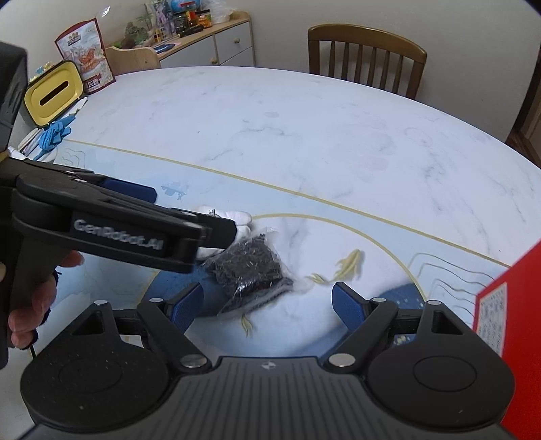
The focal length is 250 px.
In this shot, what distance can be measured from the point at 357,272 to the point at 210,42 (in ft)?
2.955

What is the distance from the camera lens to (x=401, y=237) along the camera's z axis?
0.682ft

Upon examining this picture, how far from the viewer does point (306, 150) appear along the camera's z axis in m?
0.283

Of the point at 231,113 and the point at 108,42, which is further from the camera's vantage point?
the point at 108,42

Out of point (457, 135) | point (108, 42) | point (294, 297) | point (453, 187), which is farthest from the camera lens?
point (108, 42)

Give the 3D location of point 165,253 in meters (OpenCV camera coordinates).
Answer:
(-0.037, 0.010, 0.087)

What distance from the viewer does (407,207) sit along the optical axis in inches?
8.92

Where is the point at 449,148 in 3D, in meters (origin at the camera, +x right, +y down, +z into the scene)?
(0.258, -0.109, 0.279)

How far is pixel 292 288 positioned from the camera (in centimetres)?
19.0

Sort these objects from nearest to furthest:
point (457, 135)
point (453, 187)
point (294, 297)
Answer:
point (294, 297)
point (453, 187)
point (457, 135)

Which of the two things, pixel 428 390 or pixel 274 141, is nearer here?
pixel 428 390

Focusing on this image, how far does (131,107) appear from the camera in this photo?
41.3 cm

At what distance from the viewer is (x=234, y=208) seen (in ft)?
0.784

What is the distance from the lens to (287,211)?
23.4 cm

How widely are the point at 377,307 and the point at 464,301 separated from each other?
15.6 cm

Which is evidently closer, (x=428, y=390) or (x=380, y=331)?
(x=428, y=390)

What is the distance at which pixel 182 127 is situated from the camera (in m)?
0.336

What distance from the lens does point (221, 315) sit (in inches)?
7.10

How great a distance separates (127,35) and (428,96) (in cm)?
121.9

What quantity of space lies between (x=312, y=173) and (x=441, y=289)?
17.2 centimetres

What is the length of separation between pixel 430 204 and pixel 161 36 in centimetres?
104.9

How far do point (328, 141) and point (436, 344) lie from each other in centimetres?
27.3

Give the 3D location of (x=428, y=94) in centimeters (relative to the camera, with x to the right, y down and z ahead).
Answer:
(69.1, -56.7, 82.1)
